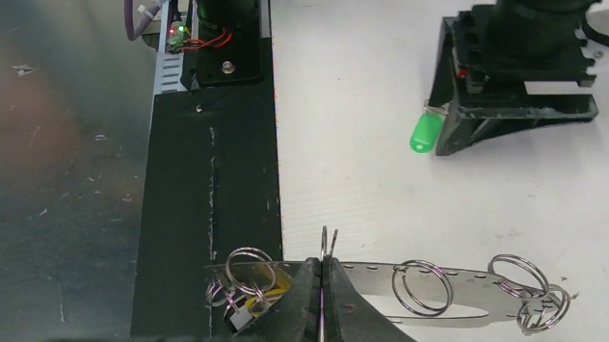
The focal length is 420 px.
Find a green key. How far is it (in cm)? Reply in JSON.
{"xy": [429, 125], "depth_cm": 39.7}
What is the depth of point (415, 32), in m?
0.462
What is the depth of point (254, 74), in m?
0.438
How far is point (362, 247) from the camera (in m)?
0.363
